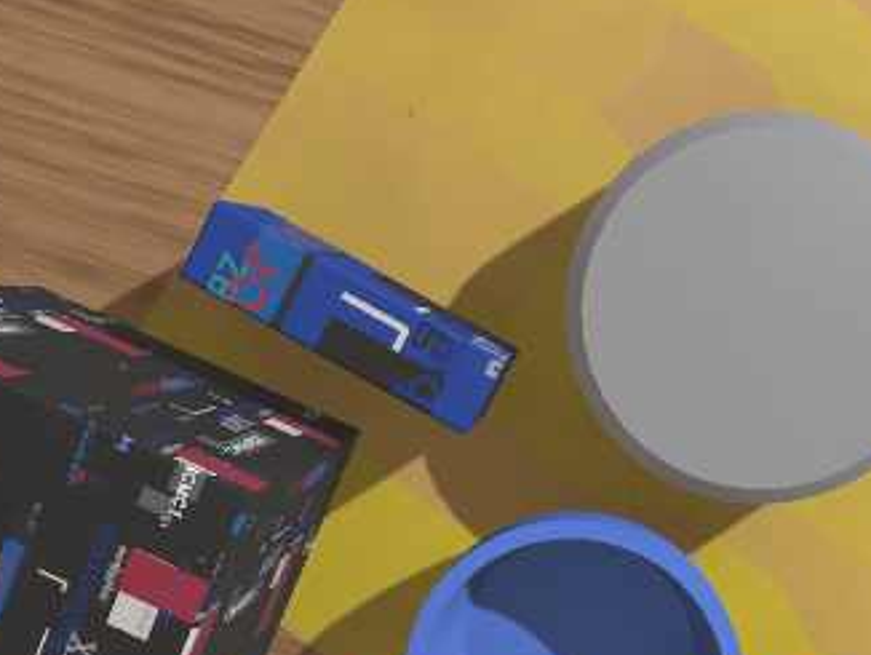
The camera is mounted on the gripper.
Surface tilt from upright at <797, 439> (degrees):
90°
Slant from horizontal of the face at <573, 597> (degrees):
0°
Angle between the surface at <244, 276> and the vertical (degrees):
90°
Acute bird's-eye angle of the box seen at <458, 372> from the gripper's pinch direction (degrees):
29°
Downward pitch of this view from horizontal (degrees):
81°
